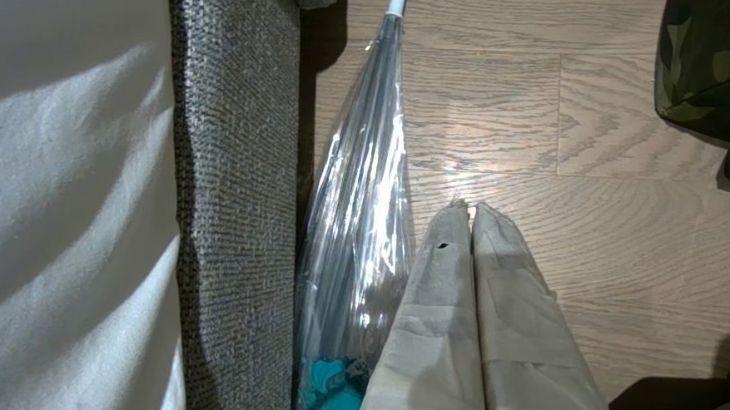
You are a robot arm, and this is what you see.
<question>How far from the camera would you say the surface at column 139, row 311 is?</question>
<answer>23.4 cm</answer>
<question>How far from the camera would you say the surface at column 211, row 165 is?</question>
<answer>30.1 cm</answer>
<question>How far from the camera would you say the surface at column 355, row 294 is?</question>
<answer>52.0 cm</answer>
